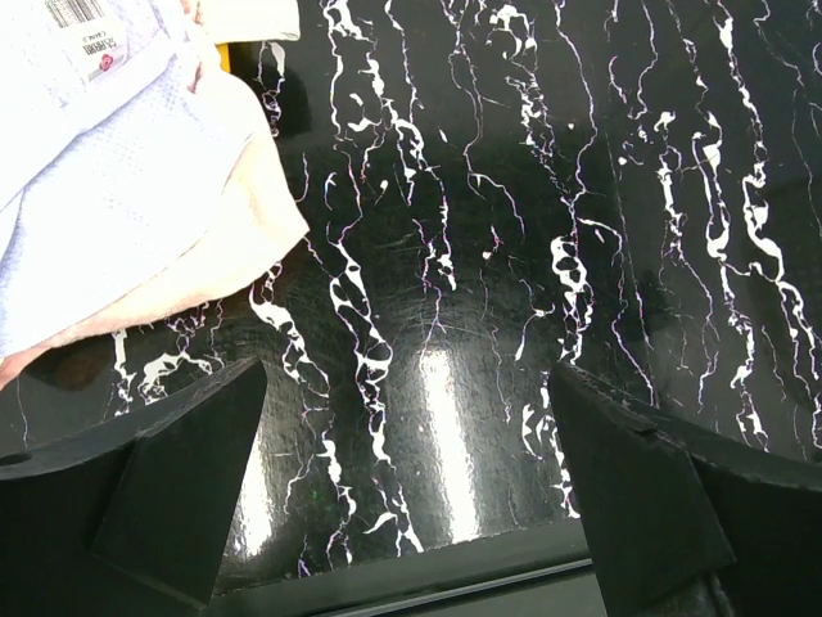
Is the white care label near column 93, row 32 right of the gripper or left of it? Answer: left
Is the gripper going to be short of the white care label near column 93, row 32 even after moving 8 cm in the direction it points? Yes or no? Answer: yes
